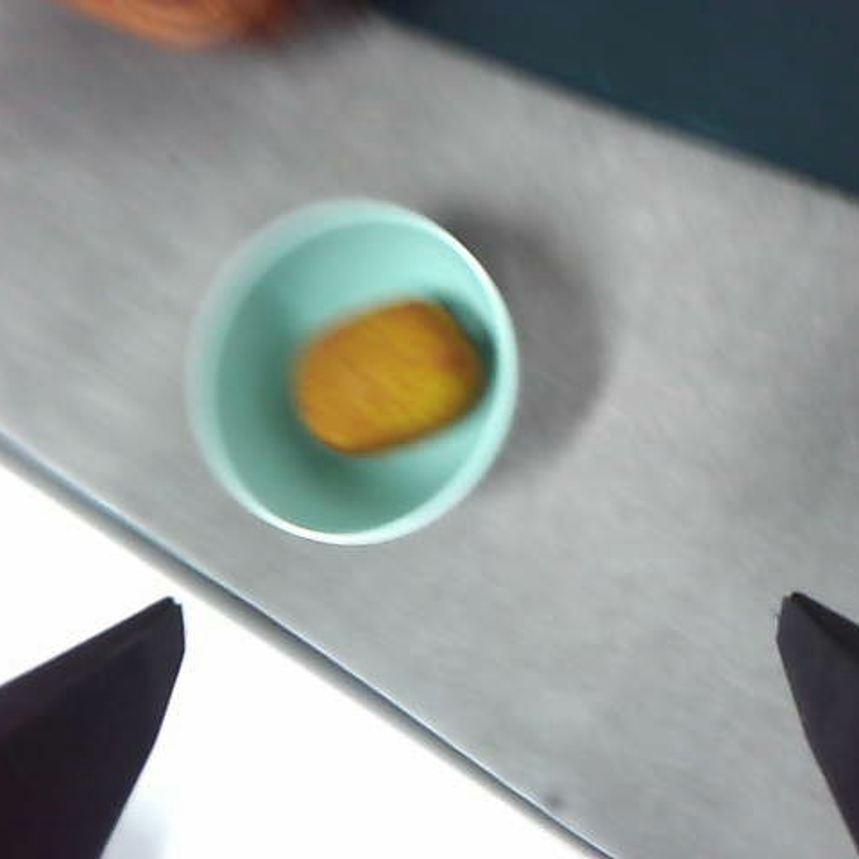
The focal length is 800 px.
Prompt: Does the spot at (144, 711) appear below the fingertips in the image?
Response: Yes

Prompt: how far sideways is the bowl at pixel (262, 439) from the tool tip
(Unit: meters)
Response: Left: 0.085m

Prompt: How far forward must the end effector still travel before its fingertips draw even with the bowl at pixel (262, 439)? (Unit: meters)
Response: 0.183m

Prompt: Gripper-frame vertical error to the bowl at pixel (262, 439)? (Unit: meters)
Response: Down: 0.044m

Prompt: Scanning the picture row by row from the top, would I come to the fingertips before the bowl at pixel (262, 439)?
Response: No

